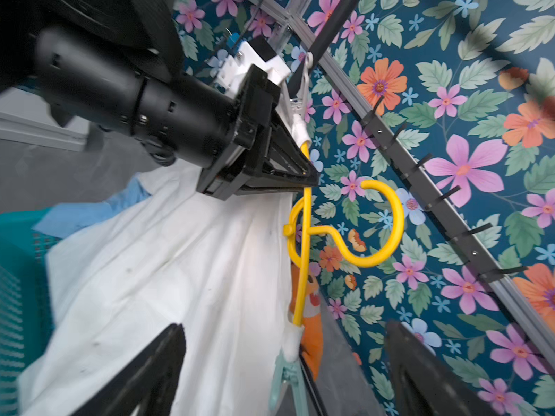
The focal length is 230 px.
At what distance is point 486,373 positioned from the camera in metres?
0.459

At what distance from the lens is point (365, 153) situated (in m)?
0.578

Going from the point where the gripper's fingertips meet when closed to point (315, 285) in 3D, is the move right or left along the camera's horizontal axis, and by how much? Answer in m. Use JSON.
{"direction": "right", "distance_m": 0.092}

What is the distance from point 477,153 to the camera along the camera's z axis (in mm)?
431

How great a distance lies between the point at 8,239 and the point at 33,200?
0.343ft

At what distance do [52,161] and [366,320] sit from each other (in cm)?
77.4

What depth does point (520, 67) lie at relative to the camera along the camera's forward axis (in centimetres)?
38.5

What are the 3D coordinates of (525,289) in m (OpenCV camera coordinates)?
(0.431, 0.133, 0.405)

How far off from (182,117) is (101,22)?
2.06 inches

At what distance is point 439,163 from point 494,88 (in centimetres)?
14.2

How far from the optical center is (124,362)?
0.246m

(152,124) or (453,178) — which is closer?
(152,124)

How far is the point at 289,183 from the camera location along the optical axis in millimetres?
201

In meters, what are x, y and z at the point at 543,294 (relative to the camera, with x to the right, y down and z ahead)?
(0.446, 0.137, 0.391)

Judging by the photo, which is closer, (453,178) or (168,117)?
(168,117)

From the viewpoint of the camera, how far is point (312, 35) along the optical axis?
638 mm

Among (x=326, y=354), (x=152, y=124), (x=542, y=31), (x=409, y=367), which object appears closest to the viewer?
(x=409, y=367)

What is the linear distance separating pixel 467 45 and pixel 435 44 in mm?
55

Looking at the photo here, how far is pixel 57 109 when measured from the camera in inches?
5.17

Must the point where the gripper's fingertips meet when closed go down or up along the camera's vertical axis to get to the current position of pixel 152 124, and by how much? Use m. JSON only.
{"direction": "up", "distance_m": 0.096}

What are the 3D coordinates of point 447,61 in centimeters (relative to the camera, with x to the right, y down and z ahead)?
(33.3, -26.9, 45.1)

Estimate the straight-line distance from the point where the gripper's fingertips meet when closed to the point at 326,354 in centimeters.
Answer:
60.4

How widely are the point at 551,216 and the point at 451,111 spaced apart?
0.753 feet

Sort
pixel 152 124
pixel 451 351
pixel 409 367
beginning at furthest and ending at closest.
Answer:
pixel 451 351
pixel 152 124
pixel 409 367

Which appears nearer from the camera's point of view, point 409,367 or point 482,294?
point 409,367

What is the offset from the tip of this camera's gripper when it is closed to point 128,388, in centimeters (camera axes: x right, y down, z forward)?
(-4.2, -0.3, -3.2)

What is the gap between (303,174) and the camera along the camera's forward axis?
0.672 ft
